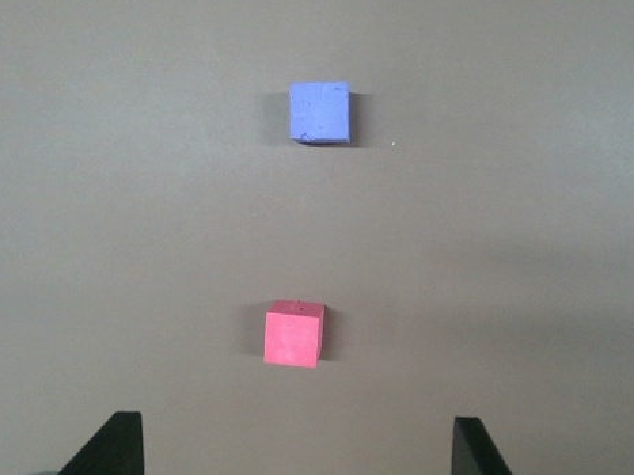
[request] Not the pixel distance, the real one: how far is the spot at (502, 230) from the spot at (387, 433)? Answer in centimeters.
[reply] 28.7 centimeters
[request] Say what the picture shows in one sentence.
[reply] The picture shows two small colored cubes, one blue and one pink, on a grey surface in front of a gripper.
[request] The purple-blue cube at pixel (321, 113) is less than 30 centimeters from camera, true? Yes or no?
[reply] no
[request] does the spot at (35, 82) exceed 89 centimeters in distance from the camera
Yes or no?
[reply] no
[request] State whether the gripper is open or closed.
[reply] It is open.
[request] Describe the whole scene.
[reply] A blue cube and a pink cube rest on a plain grey surface, with the blue one farther up the picture. Each casts soft shadows to its sides. Two dark gripper fingers show at the bottom edge.
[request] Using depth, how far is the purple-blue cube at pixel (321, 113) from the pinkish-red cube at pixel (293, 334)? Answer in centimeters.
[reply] 24.2 centimeters
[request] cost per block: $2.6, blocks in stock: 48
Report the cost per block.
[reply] The cost per block is $2.6.
